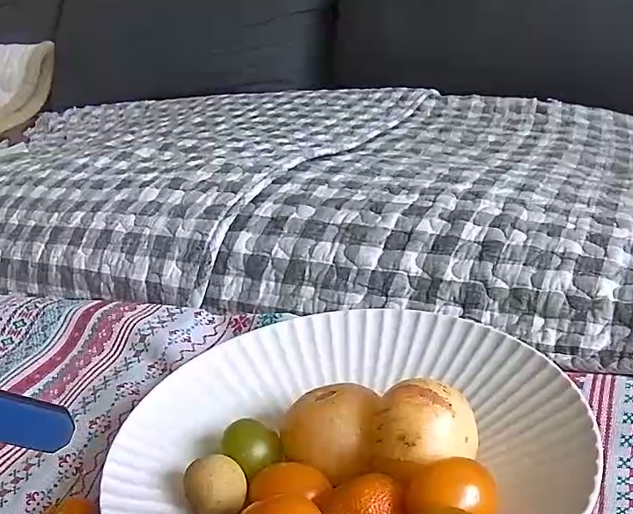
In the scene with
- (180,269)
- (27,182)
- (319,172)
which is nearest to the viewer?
(180,269)

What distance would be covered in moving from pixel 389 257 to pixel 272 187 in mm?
136

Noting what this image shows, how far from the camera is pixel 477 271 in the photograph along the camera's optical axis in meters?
0.39

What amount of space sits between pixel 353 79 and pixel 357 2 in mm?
119

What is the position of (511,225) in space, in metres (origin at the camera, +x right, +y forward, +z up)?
(0.125, 0.411, 0.022)

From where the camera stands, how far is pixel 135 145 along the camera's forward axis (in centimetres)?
73.7

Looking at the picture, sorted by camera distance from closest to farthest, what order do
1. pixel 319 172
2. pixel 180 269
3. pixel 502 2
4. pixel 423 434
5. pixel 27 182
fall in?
1. pixel 423 434
2. pixel 180 269
3. pixel 319 172
4. pixel 27 182
5. pixel 502 2

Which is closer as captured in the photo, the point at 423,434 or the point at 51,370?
the point at 423,434

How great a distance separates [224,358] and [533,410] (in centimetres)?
16.1

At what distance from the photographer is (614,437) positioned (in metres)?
0.28

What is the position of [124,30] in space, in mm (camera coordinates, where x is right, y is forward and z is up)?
(-348, 1090, 410)

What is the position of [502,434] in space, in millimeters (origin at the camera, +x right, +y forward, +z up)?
(82, 275, -78)

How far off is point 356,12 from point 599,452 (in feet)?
2.69

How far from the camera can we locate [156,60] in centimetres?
105.8

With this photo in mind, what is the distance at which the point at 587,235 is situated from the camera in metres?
0.39

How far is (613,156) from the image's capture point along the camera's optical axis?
0.58 m

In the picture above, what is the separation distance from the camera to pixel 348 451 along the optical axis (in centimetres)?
26.3

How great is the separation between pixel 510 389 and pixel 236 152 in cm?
38.7

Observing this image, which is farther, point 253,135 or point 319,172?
point 253,135

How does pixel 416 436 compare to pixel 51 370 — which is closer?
pixel 416 436

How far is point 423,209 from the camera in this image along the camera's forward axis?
444 millimetres

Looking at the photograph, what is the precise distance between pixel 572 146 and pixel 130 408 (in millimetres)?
485

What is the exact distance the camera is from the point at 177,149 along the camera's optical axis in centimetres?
65.2
